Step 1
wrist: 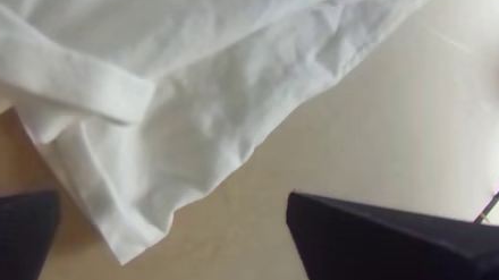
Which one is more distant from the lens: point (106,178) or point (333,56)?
Point (333,56)
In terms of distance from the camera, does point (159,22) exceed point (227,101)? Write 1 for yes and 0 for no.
0
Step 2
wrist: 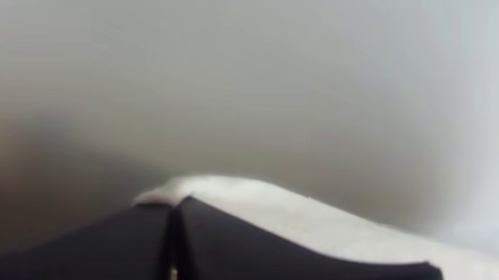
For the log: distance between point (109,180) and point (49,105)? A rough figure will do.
About 0.09 m
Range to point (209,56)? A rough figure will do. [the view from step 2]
About 0.33 m
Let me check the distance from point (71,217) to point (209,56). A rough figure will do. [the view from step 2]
About 0.22 m
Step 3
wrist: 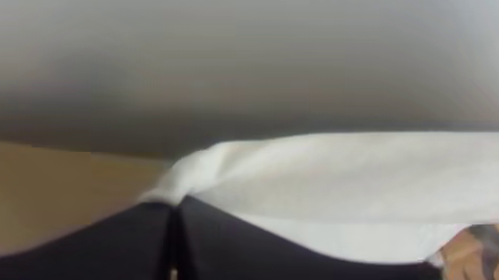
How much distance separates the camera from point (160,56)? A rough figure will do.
About 0.33 m
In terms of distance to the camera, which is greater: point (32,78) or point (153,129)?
Point (153,129)
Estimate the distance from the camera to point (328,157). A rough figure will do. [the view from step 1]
About 0.27 m
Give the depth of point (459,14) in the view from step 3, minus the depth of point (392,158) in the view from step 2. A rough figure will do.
-0.07 m
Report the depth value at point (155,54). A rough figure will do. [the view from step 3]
About 0.33 m
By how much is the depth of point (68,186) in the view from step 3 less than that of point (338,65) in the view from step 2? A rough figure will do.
0.13 m
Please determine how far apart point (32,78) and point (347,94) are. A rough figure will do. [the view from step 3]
About 0.30 m
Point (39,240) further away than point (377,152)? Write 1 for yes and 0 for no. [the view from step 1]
0
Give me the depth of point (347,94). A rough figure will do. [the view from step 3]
About 0.38 m
